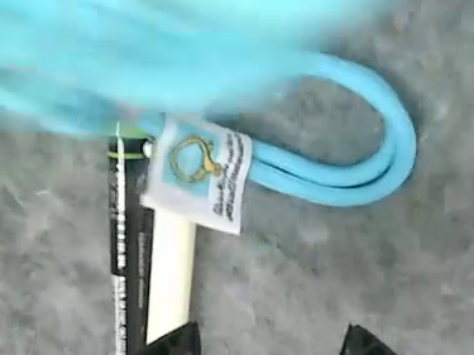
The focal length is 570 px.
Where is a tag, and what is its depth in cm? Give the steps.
Location: (201, 159)
Opposite edges: (152, 157), (244, 185)
Apparent span = sqrt((244 - 152)^2 + (185 - 157)^2) = 96 px
Actual span: about 3.0 cm
Depth = focal length * actual span / apparent span = 570 * 3.0 / 96 = 17.8 cm
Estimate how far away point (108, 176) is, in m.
0.18
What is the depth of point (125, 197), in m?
0.18
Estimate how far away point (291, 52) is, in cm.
17.2
